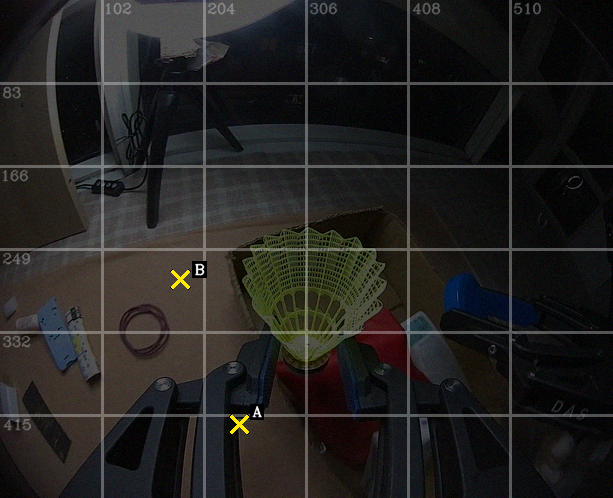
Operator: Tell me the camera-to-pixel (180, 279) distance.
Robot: 21.2 centimetres
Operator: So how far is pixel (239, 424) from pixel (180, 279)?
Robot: 14.8 centimetres
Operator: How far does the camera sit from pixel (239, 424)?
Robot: 15.7 centimetres
